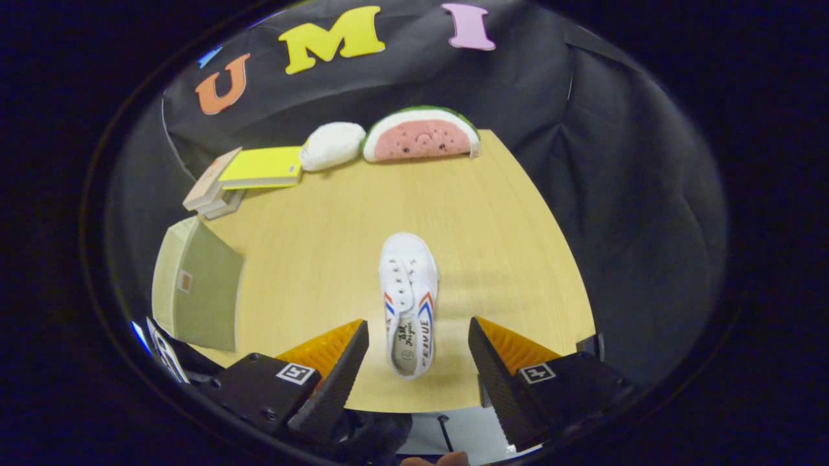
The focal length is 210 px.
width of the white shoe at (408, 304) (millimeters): 59
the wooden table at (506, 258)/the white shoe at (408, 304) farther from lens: wooden table
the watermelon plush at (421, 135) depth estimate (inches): 16.4
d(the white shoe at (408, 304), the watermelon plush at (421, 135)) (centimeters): 40.0
